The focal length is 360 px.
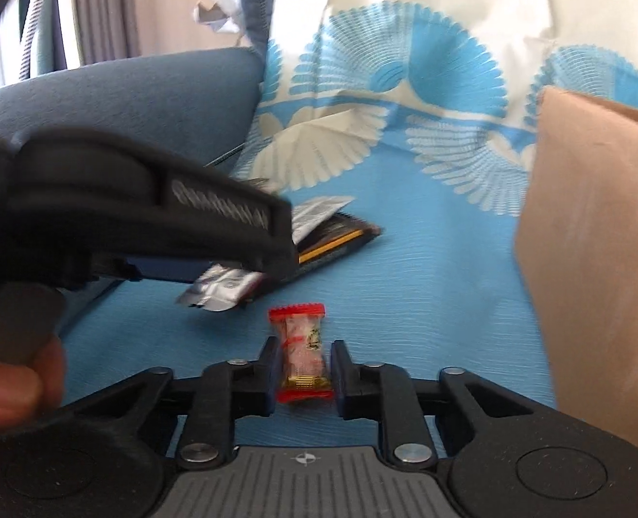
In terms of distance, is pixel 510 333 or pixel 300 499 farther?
pixel 510 333

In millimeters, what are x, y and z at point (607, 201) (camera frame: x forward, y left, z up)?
(115, -121, 24)

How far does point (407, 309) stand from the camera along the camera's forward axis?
20.2 cm

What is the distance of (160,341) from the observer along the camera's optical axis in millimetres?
190

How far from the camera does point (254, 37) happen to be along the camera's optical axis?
46.8 centimetres

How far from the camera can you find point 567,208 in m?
0.16

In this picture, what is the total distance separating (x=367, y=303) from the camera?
0.685 ft

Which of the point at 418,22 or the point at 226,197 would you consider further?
the point at 418,22

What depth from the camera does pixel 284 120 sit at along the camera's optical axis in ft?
1.36

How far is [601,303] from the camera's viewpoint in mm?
116

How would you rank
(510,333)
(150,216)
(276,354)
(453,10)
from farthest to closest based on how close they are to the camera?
(453,10)
(510,333)
(276,354)
(150,216)

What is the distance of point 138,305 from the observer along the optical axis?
219 mm

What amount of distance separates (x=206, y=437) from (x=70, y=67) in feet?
2.45

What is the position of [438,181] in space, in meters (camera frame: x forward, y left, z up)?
(0.347, -0.121, 0.079)

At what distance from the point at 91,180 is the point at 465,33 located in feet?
1.58

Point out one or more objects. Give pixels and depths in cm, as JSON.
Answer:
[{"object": "silver bar", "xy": [217, 291], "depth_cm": 18.4}, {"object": "small red-ended candy", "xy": [303, 351], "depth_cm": 13.1}]

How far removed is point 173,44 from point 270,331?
2.743 ft

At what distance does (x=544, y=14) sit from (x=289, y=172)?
417 millimetres
